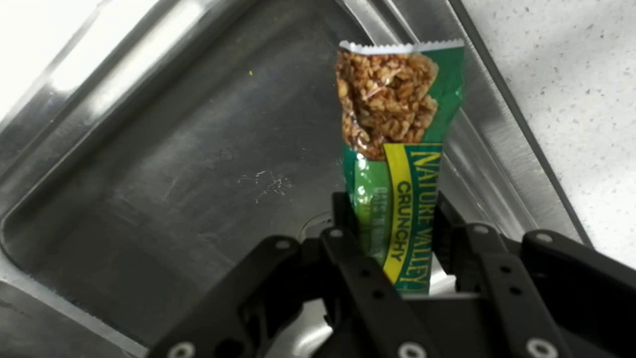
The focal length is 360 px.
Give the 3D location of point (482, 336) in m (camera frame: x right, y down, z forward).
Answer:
(0.037, 0.037, 0.082)

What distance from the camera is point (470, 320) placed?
87 millimetres

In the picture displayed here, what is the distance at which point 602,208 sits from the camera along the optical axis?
26.8cm

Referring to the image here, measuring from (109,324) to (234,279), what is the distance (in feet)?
1.130

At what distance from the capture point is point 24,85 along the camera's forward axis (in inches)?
9.01

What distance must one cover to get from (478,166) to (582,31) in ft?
0.316

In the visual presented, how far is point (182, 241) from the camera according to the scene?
1.191 feet

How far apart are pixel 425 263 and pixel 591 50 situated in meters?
0.166

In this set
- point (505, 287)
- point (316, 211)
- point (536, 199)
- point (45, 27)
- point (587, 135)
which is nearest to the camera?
point (505, 287)

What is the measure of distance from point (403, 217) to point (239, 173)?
0.697ft

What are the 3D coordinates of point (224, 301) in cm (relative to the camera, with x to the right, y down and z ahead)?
(-2.5, 3.2, 9.3)

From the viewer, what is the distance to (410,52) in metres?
0.125

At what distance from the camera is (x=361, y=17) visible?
0.205m

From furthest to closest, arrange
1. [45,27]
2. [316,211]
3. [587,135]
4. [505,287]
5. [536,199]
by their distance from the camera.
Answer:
[316,211], [536,199], [587,135], [45,27], [505,287]

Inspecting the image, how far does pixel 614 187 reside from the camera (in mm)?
258

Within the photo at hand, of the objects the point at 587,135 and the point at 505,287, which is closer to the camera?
the point at 505,287

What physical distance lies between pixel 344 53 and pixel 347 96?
1.5 centimetres

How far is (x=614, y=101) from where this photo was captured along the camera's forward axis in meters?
0.226

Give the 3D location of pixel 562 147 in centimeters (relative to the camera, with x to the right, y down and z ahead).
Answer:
(16.2, -1.8, 24.3)

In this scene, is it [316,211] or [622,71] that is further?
[316,211]

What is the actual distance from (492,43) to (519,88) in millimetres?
35

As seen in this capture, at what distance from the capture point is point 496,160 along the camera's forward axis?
24.9cm

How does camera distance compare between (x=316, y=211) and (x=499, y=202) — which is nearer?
(x=499, y=202)
